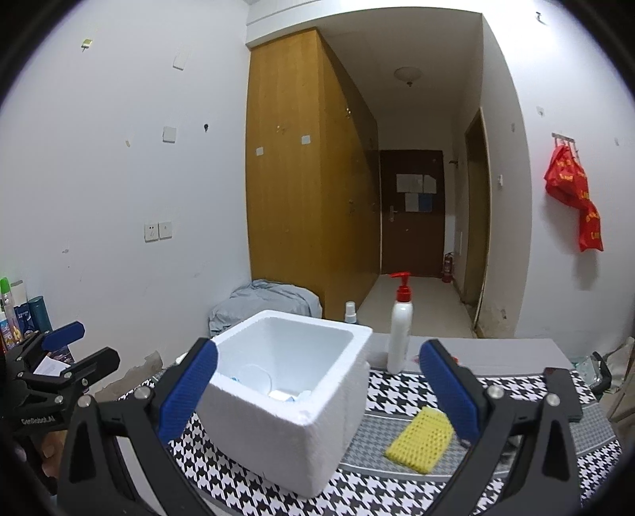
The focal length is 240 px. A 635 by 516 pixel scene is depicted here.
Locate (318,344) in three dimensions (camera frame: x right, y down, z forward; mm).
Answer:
(2, 102, 325)

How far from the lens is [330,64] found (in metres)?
1.430

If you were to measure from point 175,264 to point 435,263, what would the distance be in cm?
360.3

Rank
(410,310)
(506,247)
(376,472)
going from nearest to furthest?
(376,472)
(410,310)
(506,247)

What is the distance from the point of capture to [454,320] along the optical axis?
7.114ft

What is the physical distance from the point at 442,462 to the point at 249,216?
174.7 centimetres

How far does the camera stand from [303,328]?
1.087 feet

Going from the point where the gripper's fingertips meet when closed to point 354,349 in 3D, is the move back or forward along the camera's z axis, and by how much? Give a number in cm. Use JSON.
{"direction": "forward", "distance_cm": 12.6}

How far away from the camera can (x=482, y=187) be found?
2084mm

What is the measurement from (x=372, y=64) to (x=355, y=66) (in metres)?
0.174

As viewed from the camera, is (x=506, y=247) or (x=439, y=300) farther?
(x=439, y=300)

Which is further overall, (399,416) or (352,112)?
(352,112)

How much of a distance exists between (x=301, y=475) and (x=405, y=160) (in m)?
4.016

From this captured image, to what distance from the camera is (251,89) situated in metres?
1.450

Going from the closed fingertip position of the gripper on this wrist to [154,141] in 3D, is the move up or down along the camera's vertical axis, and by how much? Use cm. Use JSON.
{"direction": "up", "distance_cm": 69.4}

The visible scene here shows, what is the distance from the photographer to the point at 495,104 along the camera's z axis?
1091mm

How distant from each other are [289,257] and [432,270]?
2856 mm

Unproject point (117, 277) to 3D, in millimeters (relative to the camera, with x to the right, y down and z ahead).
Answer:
(-915, 32, 831)

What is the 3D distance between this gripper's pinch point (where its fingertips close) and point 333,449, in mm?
166

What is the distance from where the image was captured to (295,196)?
1.524 meters

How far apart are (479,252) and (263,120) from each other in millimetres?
2496

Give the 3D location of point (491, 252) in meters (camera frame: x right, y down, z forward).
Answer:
(1.433, -0.145, 1.626)

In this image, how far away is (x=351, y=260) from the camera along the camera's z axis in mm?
2208

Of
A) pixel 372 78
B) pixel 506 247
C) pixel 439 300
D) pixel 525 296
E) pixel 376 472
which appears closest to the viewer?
pixel 376 472

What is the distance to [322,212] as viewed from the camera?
151.1 centimetres

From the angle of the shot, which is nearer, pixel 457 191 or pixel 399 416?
pixel 399 416

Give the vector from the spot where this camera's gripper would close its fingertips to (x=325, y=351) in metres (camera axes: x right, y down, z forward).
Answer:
(0.009, 0.074, 0.193)
